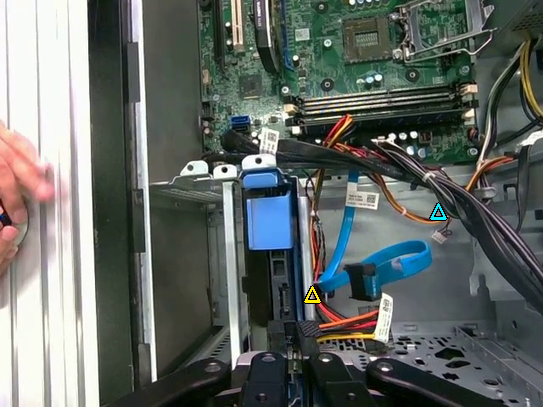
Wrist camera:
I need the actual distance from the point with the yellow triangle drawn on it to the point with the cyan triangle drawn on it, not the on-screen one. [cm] 17.8
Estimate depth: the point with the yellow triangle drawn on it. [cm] 17.4
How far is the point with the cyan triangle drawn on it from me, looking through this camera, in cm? 29.3
